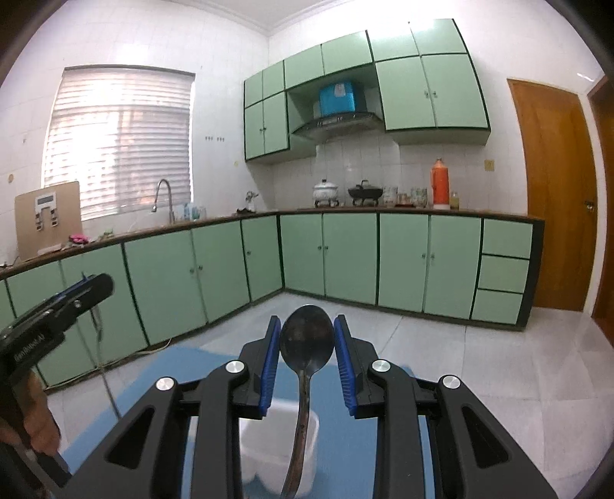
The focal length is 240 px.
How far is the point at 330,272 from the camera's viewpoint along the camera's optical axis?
6.329 feet

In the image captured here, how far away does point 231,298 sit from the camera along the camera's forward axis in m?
1.75

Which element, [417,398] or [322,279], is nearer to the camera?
[417,398]

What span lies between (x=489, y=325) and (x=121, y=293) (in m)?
2.37

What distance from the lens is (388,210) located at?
4.974ft

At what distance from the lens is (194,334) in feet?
4.96

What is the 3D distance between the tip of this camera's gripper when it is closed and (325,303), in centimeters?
187.6

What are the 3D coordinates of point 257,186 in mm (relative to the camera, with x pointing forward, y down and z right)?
(2559, -852, -562)

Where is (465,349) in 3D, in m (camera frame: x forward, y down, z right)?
(1.105, 0.525, 0.948)

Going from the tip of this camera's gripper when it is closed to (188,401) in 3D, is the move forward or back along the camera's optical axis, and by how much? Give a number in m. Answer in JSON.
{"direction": "back", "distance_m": 0.067}

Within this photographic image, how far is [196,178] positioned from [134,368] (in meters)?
1.68

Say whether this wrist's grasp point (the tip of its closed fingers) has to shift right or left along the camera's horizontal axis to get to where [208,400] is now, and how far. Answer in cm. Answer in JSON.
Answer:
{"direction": "left", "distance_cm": 3.2}

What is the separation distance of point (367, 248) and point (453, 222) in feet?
2.15

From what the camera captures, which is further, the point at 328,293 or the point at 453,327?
the point at 328,293

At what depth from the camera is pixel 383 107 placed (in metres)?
1.40

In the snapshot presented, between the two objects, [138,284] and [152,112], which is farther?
[152,112]

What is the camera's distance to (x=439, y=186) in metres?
1.32

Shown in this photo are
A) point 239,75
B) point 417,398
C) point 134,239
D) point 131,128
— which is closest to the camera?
point 417,398

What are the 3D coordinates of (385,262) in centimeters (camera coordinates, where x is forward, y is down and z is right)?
(161.7, 0.6, 56.1)

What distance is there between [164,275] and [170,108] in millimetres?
1550

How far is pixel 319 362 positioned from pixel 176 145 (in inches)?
89.19

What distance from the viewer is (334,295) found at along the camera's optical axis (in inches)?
77.17

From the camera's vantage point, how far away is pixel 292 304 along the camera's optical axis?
2018 mm

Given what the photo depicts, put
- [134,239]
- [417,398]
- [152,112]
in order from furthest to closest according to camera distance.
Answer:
[152,112] → [134,239] → [417,398]

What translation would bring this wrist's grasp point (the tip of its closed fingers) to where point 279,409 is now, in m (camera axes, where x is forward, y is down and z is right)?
(0.089, 0.123, -0.031)

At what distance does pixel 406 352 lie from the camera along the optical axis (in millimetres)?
1203

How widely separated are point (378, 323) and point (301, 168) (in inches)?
71.46
